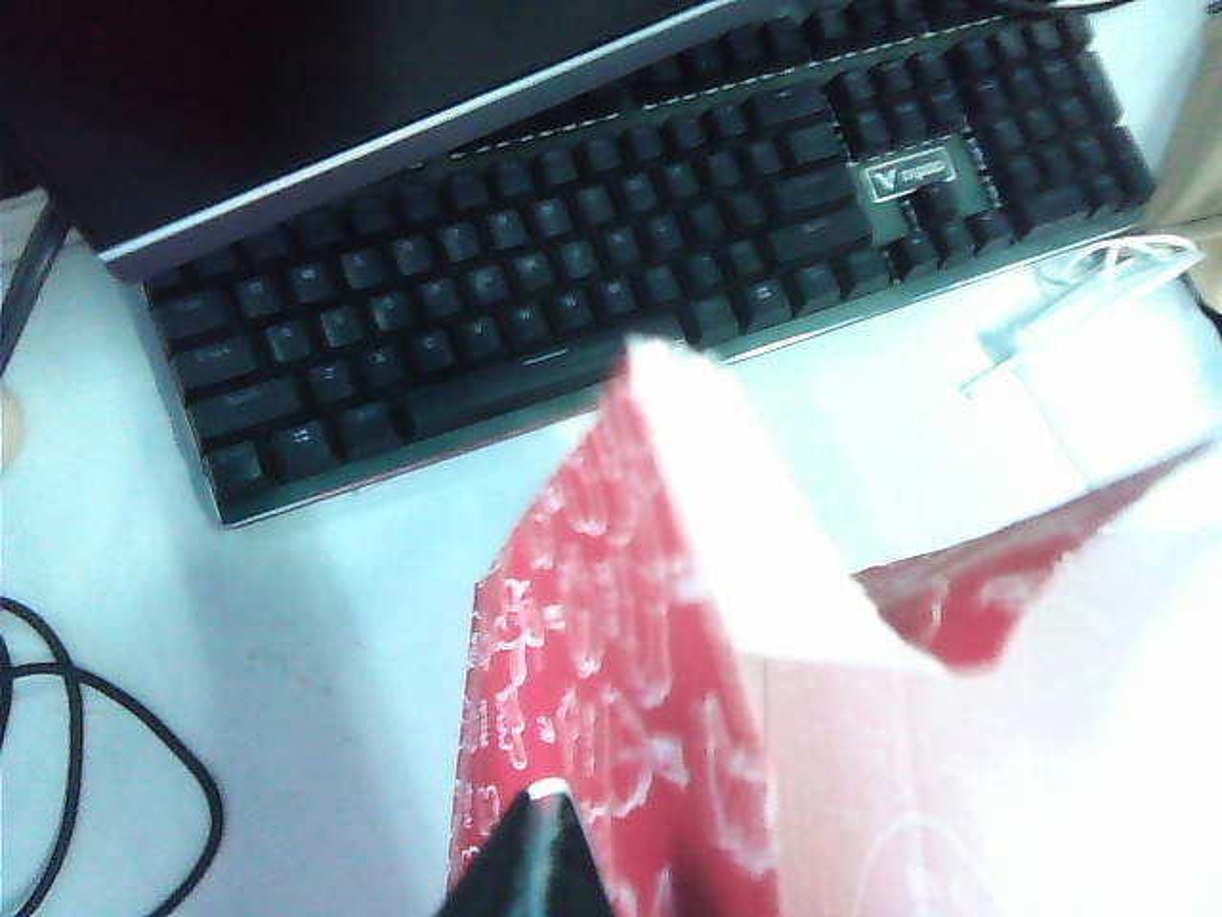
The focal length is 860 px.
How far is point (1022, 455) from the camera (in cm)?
40.6
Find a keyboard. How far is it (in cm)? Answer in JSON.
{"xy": [791, 180], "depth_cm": 36.8}
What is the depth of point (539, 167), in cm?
34.7
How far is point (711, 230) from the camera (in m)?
0.36
